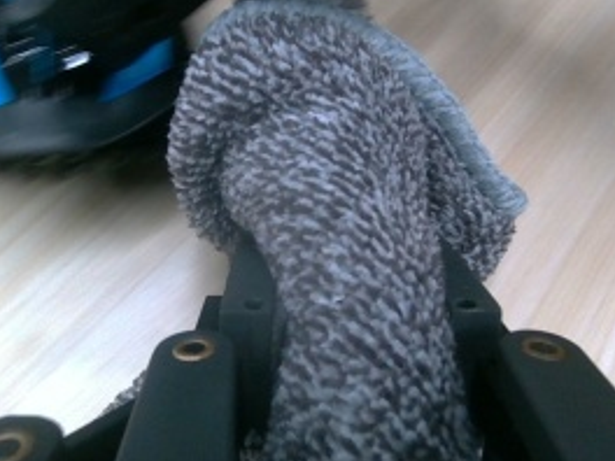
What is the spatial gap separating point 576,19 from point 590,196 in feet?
0.25

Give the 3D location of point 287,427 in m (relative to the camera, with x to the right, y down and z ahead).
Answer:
(-0.002, 0.024, 0.061)

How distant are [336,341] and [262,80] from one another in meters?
0.04

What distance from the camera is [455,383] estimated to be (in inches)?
2.63

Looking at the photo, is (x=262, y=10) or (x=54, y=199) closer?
(x=262, y=10)

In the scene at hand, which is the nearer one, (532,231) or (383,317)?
(383,317)

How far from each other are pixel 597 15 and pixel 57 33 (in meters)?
0.19

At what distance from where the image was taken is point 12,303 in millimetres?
119

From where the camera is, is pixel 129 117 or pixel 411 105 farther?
pixel 129 117

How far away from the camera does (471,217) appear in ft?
0.31

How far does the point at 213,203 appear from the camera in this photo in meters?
0.08

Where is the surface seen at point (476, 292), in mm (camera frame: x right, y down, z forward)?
(25, 9, 76)

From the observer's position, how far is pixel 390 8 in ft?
0.58

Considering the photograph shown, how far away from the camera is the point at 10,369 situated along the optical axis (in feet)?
0.37

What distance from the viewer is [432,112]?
90 millimetres

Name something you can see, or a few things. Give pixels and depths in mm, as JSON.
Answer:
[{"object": "grey knitted cloth", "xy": [343, 178], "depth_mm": 71}]

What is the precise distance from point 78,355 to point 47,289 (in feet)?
0.06

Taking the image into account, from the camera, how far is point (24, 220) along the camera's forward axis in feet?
0.42
